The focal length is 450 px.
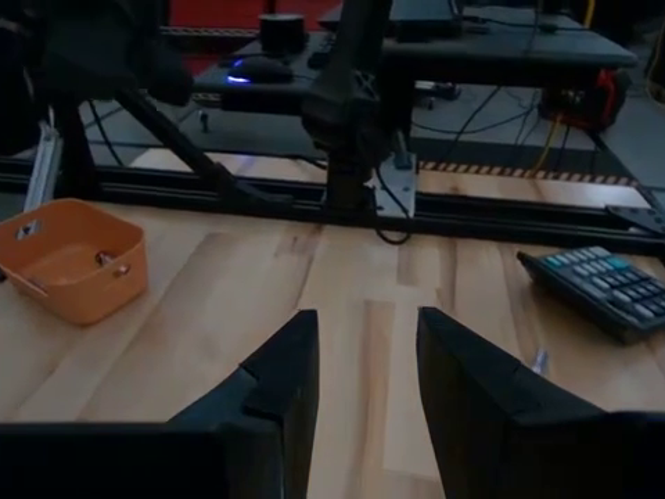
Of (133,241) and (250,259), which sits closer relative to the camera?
(133,241)

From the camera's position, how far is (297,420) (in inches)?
2.79

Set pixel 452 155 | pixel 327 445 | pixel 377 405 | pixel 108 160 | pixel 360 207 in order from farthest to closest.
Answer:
pixel 452 155 → pixel 108 160 → pixel 360 207 → pixel 377 405 → pixel 327 445

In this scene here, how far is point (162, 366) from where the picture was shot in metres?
0.375

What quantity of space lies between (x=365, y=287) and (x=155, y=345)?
209mm

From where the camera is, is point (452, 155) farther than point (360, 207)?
Yes

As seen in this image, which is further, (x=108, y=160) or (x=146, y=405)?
(x=108, y=160)

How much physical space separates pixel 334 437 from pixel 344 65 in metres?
0.362

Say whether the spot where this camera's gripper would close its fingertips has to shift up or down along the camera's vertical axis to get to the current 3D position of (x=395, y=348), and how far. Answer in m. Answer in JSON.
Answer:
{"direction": "down", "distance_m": 0.068}

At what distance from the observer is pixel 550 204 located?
0.587 m

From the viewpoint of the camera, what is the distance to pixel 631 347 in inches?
16.12

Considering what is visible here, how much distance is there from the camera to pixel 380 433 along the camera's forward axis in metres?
0.332

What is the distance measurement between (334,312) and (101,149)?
0.471m

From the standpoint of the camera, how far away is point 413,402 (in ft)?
1.163

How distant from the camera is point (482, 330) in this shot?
0.422m

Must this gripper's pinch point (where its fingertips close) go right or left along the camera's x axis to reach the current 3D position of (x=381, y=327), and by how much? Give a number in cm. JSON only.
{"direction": "right", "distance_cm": 3.9}

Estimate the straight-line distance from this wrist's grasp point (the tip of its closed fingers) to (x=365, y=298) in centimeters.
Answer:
34.8

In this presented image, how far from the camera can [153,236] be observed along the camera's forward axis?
538mm

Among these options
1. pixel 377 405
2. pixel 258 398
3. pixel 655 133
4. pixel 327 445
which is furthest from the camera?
pixel 655 133

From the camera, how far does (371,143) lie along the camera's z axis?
0.508m

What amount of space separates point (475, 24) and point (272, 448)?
1019mm

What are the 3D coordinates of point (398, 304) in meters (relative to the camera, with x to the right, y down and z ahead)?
(0.065, 0.054, 0.449)

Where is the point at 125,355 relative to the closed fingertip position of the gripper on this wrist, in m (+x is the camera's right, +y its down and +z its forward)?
(-0.187, 0.073, 0.275)

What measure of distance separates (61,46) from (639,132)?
368.2 cm

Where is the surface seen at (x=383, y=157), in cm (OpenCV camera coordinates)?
(5.8, -10.7, 52.8)

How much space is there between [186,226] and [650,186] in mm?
2720

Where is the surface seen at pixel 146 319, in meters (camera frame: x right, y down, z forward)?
(-0.177, 0.066, 0.420)
